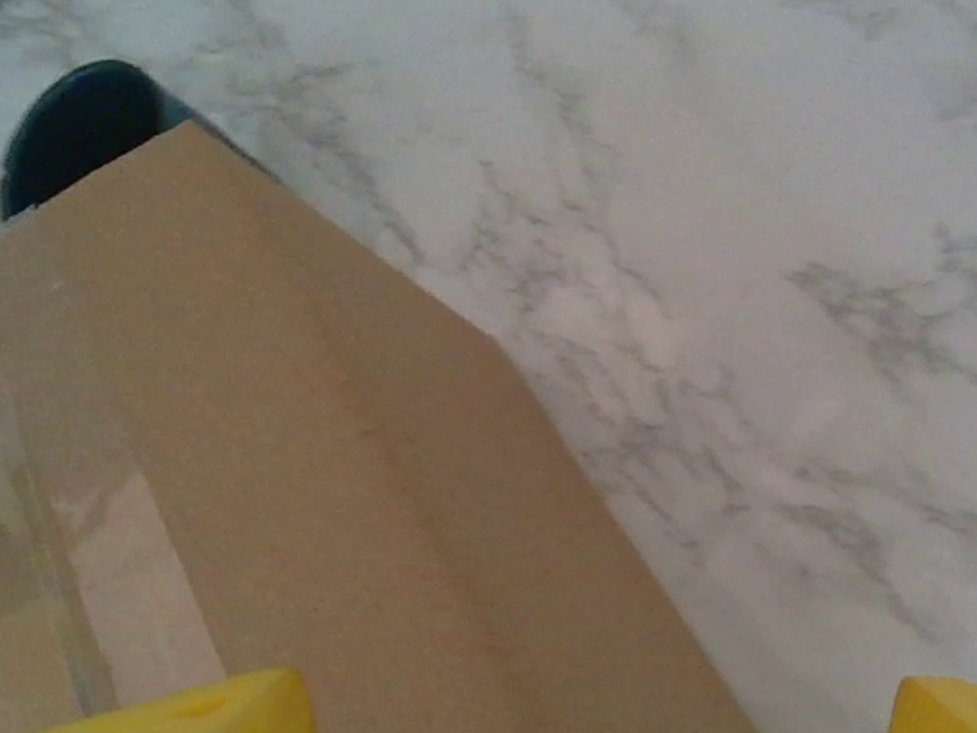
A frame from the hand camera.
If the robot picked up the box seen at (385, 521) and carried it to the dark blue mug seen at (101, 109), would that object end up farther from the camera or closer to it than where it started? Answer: farther
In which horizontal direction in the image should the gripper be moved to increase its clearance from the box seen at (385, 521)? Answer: right
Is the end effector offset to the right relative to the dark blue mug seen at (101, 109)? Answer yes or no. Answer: yes
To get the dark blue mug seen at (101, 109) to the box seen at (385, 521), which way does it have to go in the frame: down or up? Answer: down
